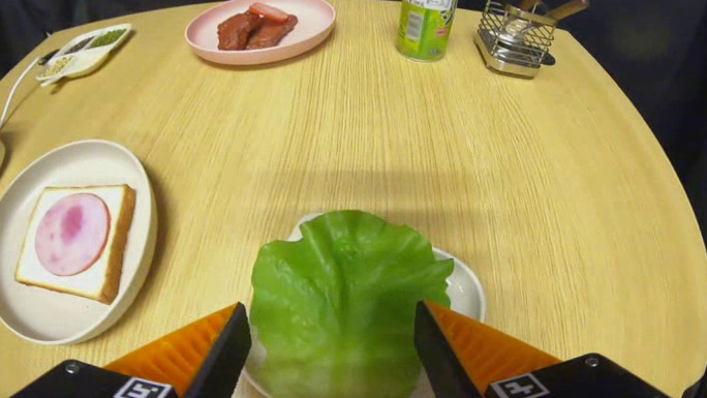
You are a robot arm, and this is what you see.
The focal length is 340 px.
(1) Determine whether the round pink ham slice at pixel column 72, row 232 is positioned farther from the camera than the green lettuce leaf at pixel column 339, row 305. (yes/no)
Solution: Yes
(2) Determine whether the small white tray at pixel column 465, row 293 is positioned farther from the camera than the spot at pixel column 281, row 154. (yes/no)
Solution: No
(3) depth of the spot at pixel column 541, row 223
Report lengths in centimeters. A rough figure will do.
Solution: Close to 25 centimeters.
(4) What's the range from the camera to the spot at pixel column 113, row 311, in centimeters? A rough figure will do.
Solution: The depth is 16 centimeters.
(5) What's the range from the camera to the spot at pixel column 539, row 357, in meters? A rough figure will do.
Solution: It's roughly 0.09 meters from the lens.
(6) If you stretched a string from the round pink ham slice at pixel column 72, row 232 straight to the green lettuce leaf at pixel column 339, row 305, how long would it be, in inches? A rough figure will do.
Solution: About 8 inches, straight-line.
